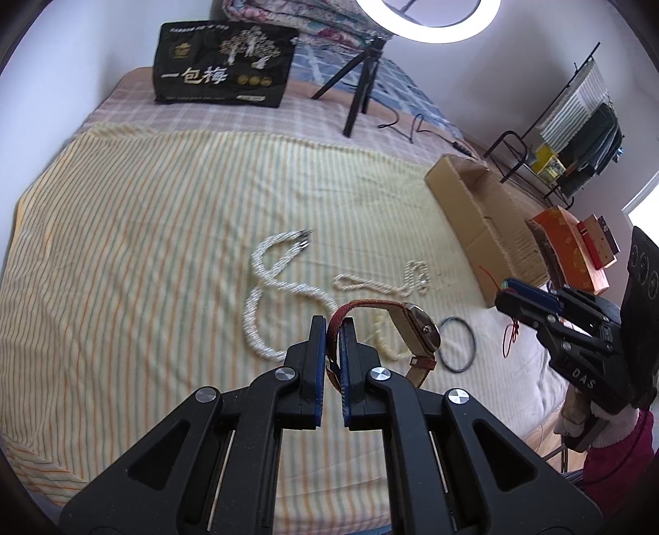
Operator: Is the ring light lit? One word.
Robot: Yes
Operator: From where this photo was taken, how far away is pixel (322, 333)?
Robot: Around 104 millimetres.
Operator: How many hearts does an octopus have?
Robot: An octopus has three hearts.
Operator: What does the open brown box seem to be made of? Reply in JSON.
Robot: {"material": "cardboard"}
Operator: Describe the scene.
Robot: A gripper with black jaws is over a bed covered by a pale striped sheet, with a brown-strapped watch at its fingertips. White twisted cords and a dark ring lie on the sheet, with a black bag, a small tripod and a cardboard box farther back. Another black gripper device is at the right, and a clothes rack stands in the background.
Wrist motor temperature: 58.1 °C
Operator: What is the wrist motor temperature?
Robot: 58.1 °C
